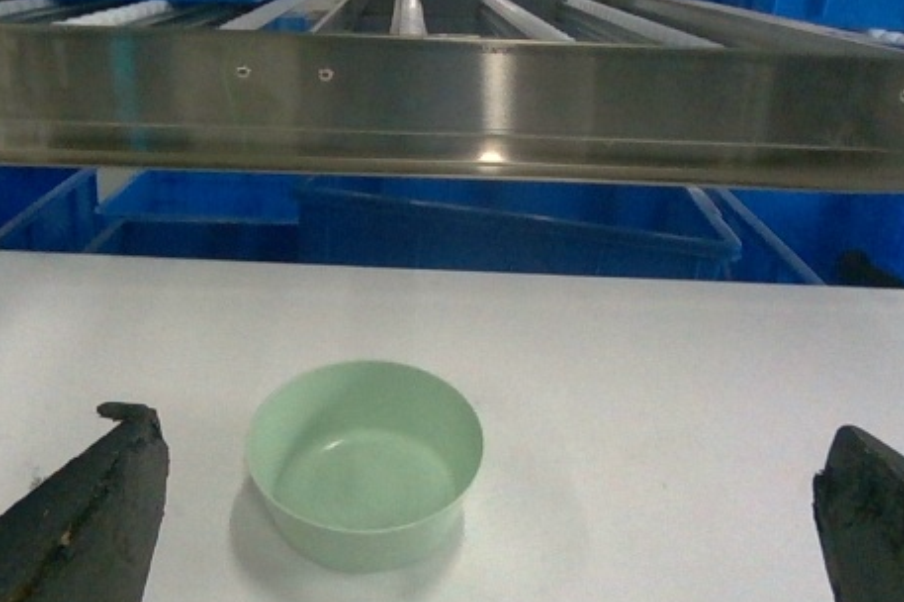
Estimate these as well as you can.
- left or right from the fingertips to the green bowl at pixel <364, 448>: left
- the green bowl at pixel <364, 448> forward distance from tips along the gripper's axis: 26 cm
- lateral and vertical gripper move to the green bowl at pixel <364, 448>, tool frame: left: 5 cm, down: 24 cm
